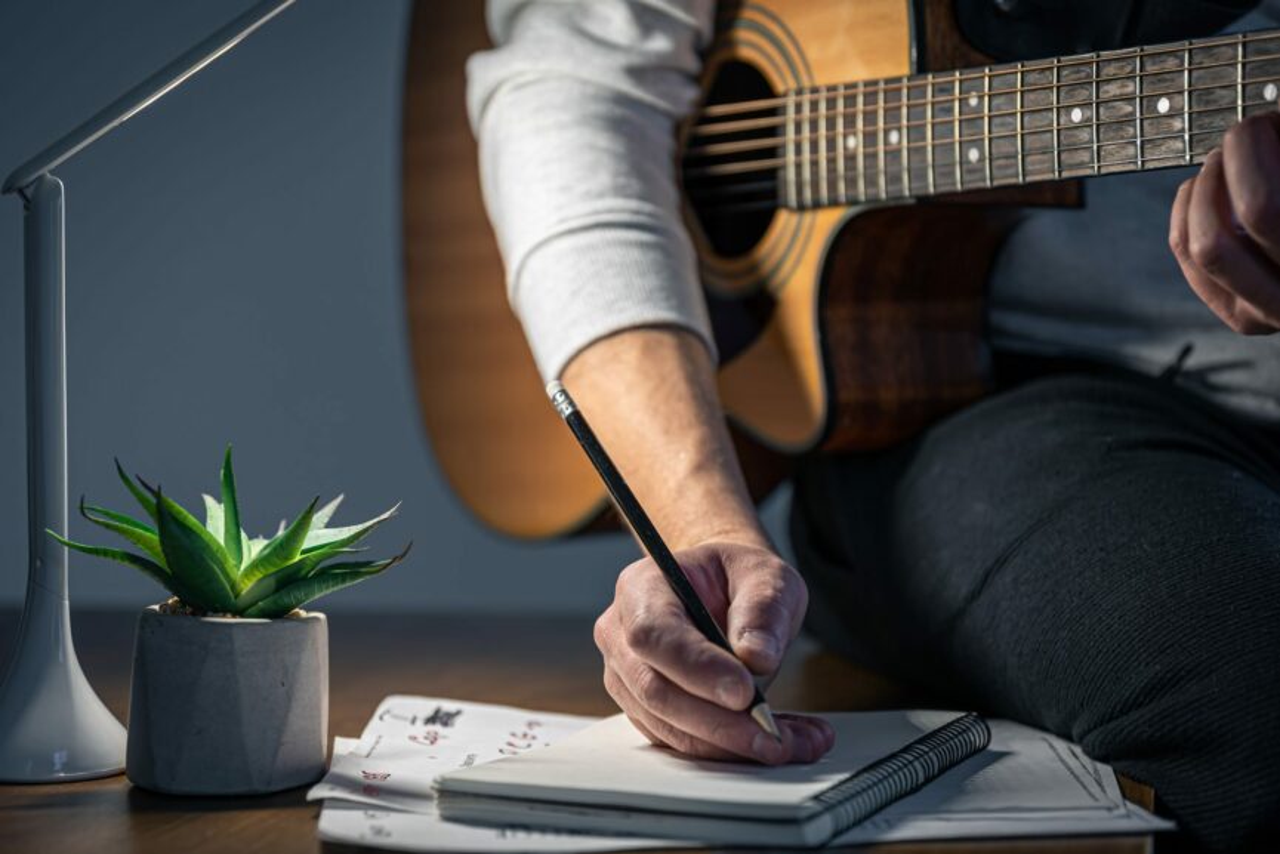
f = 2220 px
**Question:** How much distance separates the camera from the spiral notebook?
**Answer:** Approximately 83.0cm.

**Question:** In three-dimensional space, how far apart are the concrete planter pot at x=228, y=703 and the spiral notebook at x=715, y=792?
**Answer:** Approximately 20.6cm.

**Question:** What distance separates the concrete planter pot at x=228, y=703 from the camera?
**Answer:** Approximately 89.5cm.

**Question:** So how far away from us is the pencil at x=653, y=542 in this picture?
**Answer:** Approximately 89.7cm.

